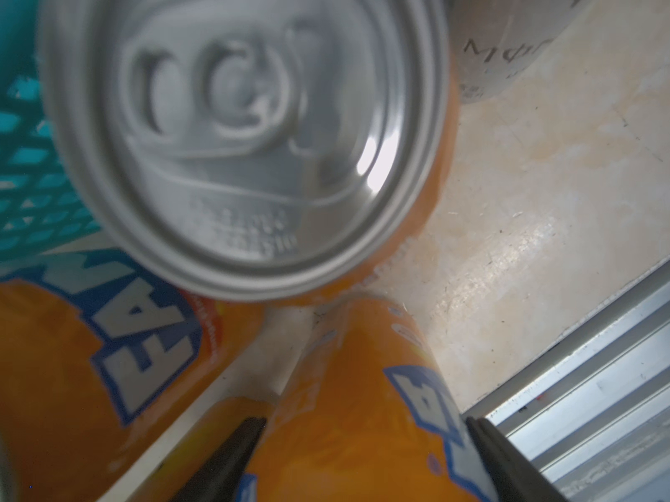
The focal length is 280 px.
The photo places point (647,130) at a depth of 126 mm.
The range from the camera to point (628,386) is 142 mm.
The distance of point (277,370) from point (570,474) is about 181 mm.
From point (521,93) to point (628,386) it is 160 mm.
